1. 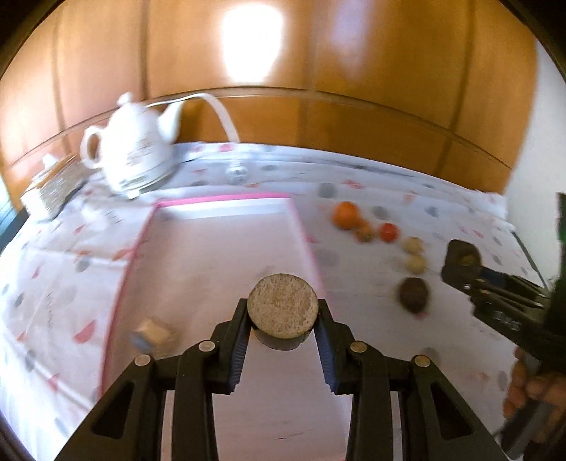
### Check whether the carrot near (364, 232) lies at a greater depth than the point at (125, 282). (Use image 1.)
Yes

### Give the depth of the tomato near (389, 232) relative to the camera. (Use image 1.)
Approx. 28.4 cm

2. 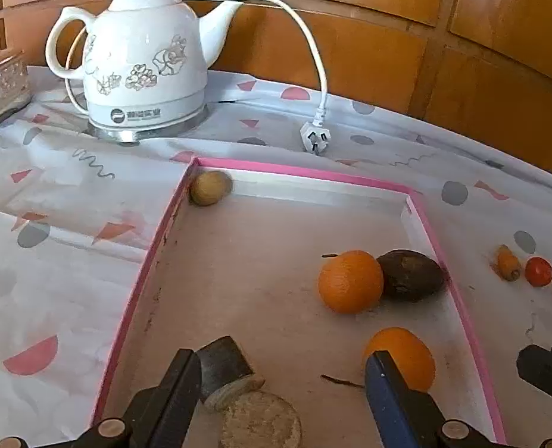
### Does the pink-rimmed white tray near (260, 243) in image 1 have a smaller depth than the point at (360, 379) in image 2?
No

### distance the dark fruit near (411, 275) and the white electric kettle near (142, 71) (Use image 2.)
Approx. 31.4 cm

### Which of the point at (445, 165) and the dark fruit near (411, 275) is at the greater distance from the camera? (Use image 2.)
The point at (445, 165)

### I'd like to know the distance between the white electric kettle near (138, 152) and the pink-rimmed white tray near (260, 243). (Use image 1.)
Approx. 27.2 cm

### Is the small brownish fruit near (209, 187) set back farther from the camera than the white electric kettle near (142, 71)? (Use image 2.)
No

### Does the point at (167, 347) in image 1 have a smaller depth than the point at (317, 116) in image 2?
Yes

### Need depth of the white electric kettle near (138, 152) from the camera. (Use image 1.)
Approx. 28.9 cm

